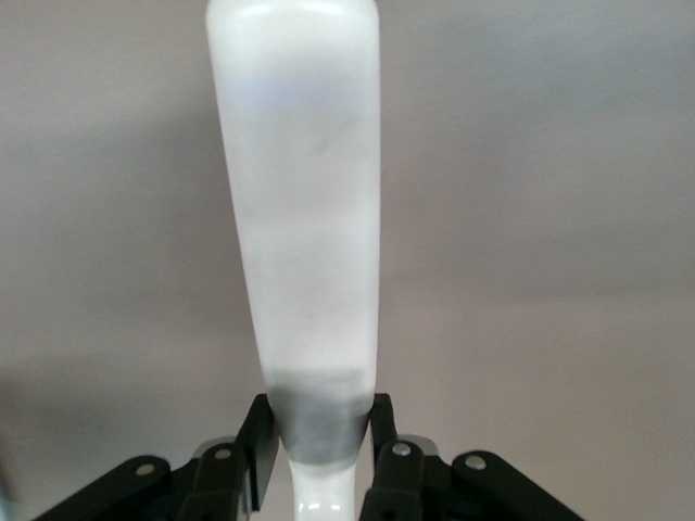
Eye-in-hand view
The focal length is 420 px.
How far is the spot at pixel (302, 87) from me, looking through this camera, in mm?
105 mm
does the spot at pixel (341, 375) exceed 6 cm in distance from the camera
Yep
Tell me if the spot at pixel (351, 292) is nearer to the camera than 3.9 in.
Nope
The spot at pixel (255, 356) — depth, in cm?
29.4 cm
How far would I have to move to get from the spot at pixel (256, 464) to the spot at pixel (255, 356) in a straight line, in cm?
17.4 cm
